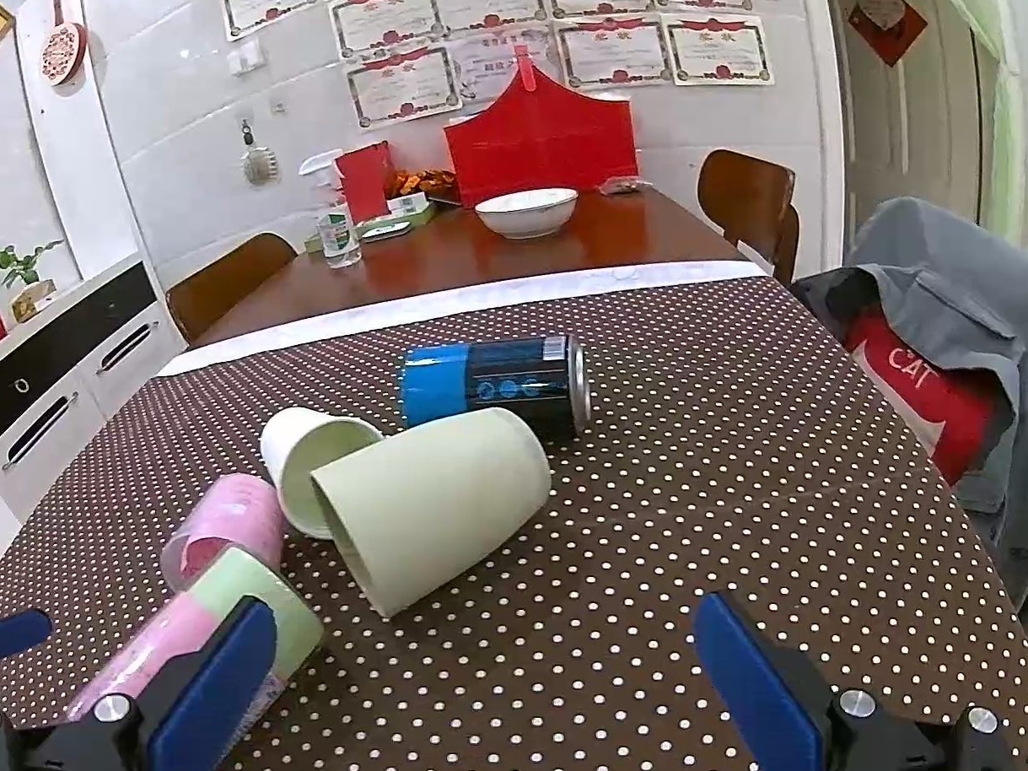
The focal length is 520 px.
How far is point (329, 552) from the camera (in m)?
0.30
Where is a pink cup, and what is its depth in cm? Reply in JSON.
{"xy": [240, 510], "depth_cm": 26.0}
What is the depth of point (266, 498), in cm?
28.1
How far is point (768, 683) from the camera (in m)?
0.08
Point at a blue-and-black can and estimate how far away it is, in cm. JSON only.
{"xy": [535, 377], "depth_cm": 30.3}
